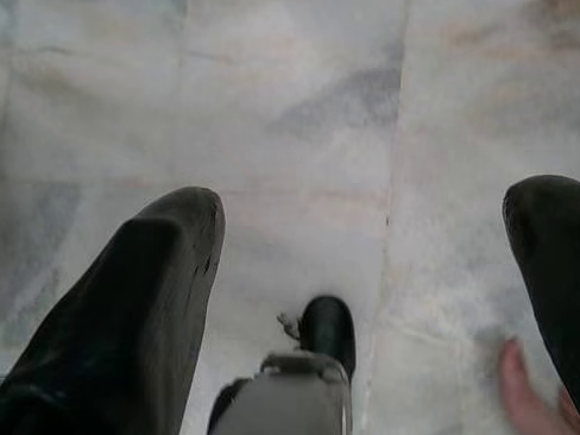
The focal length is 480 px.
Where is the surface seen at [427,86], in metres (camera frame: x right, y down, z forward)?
(0.187, -0.179, 0.645)

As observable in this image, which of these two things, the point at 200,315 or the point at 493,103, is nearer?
the point at 200,315

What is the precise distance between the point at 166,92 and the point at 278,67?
0.163m

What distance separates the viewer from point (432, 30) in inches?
25.35

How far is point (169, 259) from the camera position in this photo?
6.8 cm

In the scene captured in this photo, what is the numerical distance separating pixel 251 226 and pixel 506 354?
0.368m

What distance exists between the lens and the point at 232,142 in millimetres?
669

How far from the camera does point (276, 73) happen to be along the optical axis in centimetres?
66.2

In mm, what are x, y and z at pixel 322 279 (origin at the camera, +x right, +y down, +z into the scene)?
(44, 83, 645)

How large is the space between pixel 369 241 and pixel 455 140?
0.590 ft

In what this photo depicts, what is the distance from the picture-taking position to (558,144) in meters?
0.633

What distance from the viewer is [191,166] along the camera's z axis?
67.5 cm

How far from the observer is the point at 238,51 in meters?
0.667

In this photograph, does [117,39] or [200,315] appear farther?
[117,39]

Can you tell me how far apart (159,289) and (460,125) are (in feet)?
2.102

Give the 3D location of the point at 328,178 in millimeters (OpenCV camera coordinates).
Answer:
(52, -53, 651)

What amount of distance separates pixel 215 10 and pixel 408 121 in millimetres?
315

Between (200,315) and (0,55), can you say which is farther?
(0,55)

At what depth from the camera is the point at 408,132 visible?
644mm

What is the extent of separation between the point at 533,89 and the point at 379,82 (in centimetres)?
20.7

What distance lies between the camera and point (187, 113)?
67.6 centimetres
